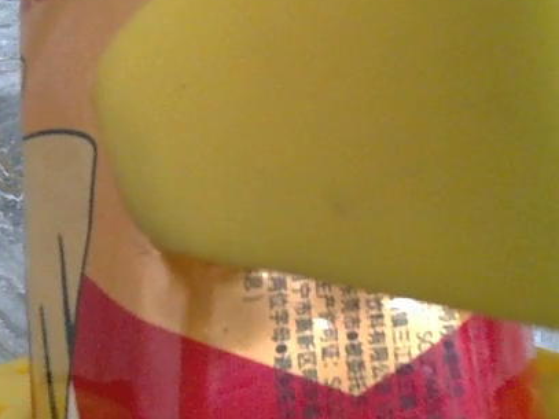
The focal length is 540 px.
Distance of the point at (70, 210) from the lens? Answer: Approximately 6.6 centimeters.
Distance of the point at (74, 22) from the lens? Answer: Approximately 6.5 centimeters.
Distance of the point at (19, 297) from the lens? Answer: Approximately 24.8 centimeters.
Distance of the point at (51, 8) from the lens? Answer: Approximately 6.7 centimeters.
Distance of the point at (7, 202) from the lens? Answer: Approximately 26.7 centimeters.
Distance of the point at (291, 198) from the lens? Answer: Approximately 4.7 centimeters.
